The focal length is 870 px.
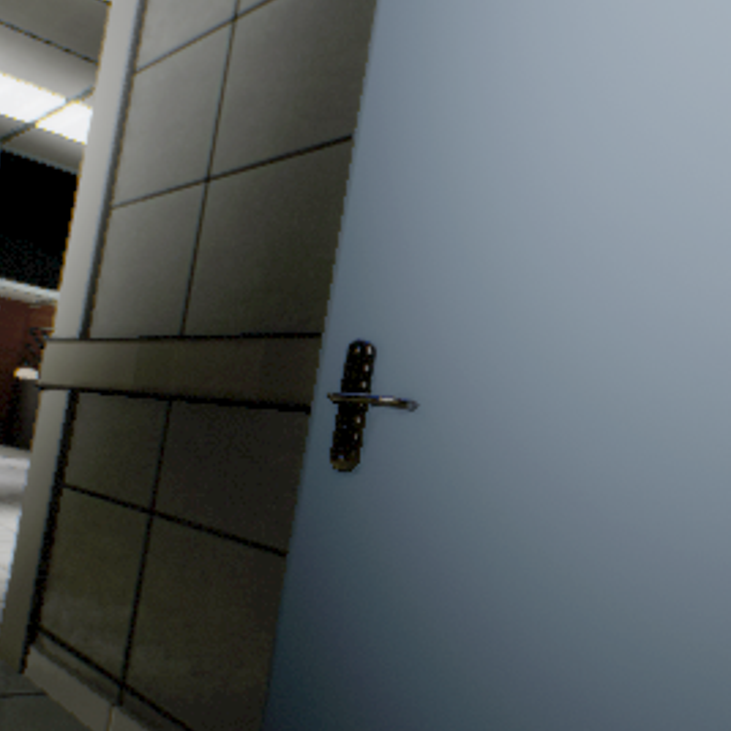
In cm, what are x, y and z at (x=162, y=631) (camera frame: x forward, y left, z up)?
(246, 52, -72)

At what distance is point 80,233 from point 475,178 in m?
2.36

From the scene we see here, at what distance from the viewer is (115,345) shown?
294cm

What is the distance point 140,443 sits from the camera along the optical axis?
2.80 m

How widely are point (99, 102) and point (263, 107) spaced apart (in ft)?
4.07

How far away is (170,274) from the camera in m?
2.84

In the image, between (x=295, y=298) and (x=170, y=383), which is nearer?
(x=295, y=298)

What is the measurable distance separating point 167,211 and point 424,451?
180 centimetres

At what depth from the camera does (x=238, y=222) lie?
253cm

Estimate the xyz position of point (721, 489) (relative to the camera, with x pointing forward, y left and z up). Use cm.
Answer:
(98, -43, -15)

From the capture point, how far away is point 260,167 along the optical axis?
2.49 m

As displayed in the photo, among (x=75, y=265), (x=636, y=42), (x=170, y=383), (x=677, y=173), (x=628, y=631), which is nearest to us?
(x=628, y=631)

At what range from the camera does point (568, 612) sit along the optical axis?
3.67 feet

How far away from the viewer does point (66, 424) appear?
128 inches

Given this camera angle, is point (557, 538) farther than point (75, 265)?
No

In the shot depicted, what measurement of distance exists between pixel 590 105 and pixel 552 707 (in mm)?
852

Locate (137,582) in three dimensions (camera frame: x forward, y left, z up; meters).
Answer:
(2.64, 0.62, -0.63)

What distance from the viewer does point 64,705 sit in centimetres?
285

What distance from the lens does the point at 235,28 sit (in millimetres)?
2780

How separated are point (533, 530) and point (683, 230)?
0.46m

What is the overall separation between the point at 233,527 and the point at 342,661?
0.86m

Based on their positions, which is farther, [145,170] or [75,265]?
[75,265]

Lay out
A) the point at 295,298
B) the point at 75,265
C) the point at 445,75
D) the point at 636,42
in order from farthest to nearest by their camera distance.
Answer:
the point at 75,265, the point at 295,298, the point at 445,75, the point at 636,42
